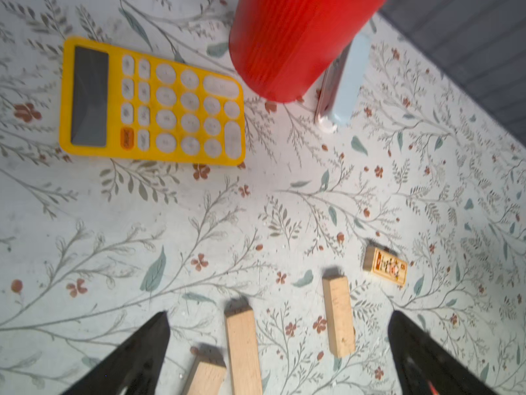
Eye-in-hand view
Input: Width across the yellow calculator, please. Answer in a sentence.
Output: The width across the yellow calculator works out to 8.6 cm.
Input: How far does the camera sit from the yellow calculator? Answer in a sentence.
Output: The picture puts the yellow calculator at a depth of 18.8 cm.
